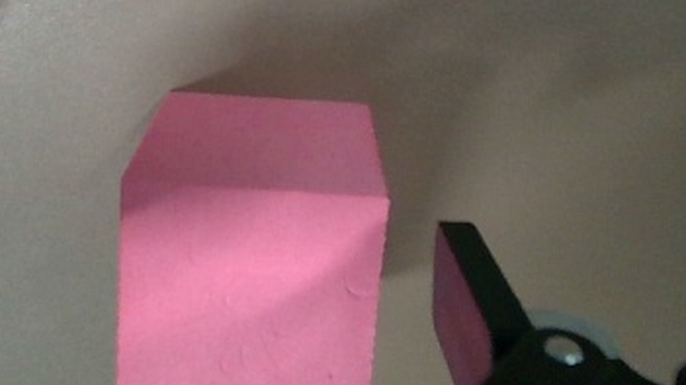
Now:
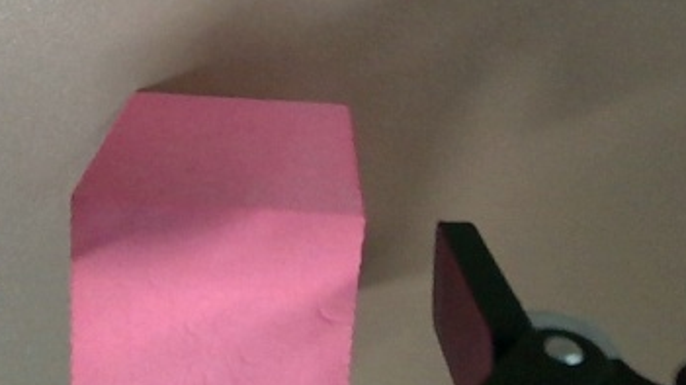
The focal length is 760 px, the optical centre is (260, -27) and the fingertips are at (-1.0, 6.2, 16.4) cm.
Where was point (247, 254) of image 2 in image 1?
[280, 234]
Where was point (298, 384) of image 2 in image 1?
[326, 355]
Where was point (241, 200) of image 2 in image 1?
[273, 186]
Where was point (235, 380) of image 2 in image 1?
[269, 351]
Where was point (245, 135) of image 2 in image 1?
[274, 131]
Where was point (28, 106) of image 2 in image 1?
[69, 105]
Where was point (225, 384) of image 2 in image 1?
[260, 355]
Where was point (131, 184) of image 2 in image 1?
[169, 175]
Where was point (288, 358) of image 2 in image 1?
[318, 331]
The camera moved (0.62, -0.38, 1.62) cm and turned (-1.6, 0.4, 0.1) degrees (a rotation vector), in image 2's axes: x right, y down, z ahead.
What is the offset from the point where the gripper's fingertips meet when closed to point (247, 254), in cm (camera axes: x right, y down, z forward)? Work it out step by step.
Match in image 1: (280, 234)
Lens distortion: small
Corrected for the turn = (280, 234) rotated by (1.6, -0.4, -0.1) degrees = (275, 210)
Shift in y = 210 - 254 = -44 px
Pixels from centre = 210 - (-27) = 237 px
Depth = (focal length · move down - pixels from centre · move ahead) / shift = (760 · (-0.38) - 237 · 1.62) / (-44) = (-288.8 - 383.94) / (-44) = -672.74 / (-44) = 15.3 cm
Right of the camera = (x - centre x) · depth / focal length = (247 - 260) · 15.3 / 760 = -0.3 cm
Down from the camera = (y - centre y) · depth / focal length = (254 - (-27)) · 15.3 / 760 = 5.7 cm
Offset = (right, down, depth) - fingertips = (-0.3, 5.7, 15.3) - (-1.0, 6.2, 16.4) = (0.7, -0.5, -1.1) cm
Between the fingers? yes
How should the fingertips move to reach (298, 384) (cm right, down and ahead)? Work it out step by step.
Match in image 1: (326, 355)
Lens distortion: small
Corrected for the turn = (326, 355) rotated by (1.6, -0.4, -0.1) degrees = (320, 328)
Shift in y = 328 - 384 = -56 px
Pixels from centre = 328 - (-27) = 355 px
Depth = (focal length · move down - pixels from centre · move ahead) / shift = (760 · (-0.38) - 355 · 1.62) / (-56) = (-288.8 - 575.1) / (-56) = -863.9 / (-56) = 15.4 cm
Right of the camera = (x - centre x) · depth / focal length = (298 - 260) · 15.4 / 760 = 0.8 cm
Down from the camera = (y - centre y) · depth / focal length = (384 - (-27)) · 15.4 / 760 = 8.3 cm
Offset = (right, down, depth) - fingertips = (0.8, 8.3, 15.4) - (-1.0, 6.2, 16.4) = (1.8, 2.1, -1.0) cm
Between the fingers? no
